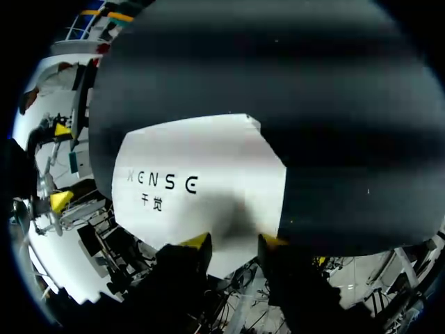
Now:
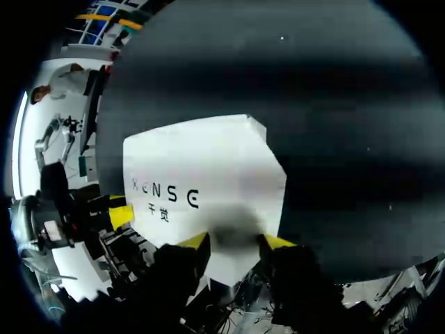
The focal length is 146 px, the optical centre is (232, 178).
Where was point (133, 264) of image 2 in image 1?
[130, 256]
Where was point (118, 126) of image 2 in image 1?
[114, 119]
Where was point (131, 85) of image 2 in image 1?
[125, 79]
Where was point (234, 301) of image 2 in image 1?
[231, 285]
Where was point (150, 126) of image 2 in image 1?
[149, 120]
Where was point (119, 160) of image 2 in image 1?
[117, 153]
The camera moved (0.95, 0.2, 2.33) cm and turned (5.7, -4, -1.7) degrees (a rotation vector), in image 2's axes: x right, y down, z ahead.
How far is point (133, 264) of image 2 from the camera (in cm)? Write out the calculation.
Same point in image 1: (130, 256)
Lens distortion: too large to triangulate
Estimated depth ~ 177.4 cm
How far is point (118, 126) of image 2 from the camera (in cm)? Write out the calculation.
Same point in image 1: (114, 119)
Lens distortion: too large to triangulate
Estimated depth ~ 26.8 cm
